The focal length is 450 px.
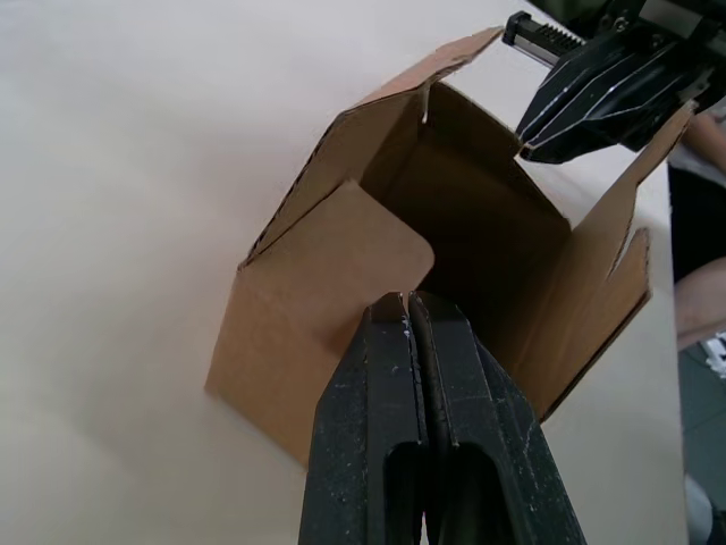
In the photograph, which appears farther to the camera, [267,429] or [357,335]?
[267,429]

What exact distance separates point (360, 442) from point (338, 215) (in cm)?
6.5

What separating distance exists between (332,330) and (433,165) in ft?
0.28

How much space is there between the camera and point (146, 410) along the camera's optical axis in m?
0.12

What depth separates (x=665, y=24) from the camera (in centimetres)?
14.0

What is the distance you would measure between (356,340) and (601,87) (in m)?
0.11

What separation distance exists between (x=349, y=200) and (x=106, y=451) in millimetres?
90

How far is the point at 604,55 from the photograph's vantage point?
0.461 feet

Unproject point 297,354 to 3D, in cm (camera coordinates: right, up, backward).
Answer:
(-1.5, -1.9, -10.0)

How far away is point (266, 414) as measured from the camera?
0.12m

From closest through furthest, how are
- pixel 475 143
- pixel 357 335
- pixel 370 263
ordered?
1. pixel 357 335
2. pixel 370 263
3. pixel 475 143

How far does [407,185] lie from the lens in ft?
0.54

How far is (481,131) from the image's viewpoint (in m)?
0.14

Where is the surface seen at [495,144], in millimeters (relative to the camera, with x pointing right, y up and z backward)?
(43, 42, -147)

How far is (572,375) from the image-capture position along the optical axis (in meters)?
0.08

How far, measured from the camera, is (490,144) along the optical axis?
0.15 meters

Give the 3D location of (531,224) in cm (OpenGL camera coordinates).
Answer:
(6.0, 1.7, -15.9)

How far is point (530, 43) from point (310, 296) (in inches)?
6.04

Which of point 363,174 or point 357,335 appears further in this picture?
point 363,174

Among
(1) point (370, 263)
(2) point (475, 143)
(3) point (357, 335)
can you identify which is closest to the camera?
(3) point (357, 335)

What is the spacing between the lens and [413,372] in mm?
66

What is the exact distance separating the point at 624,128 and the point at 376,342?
12.0cm
